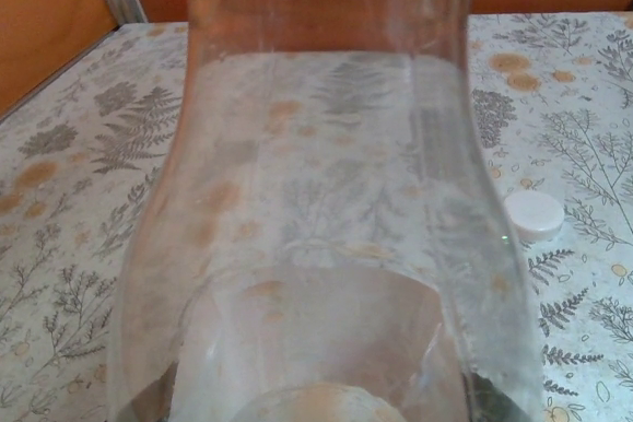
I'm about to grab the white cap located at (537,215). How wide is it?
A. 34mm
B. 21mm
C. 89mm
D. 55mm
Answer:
A. 34mm
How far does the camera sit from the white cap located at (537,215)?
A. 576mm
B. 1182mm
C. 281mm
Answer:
C. 281mm
